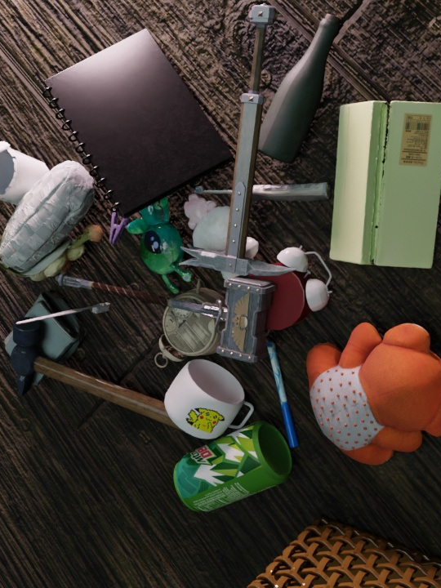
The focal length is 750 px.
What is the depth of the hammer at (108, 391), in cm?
109.4
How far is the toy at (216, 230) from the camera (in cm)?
98.8
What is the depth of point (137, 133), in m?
0.973
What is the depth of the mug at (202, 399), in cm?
99.8
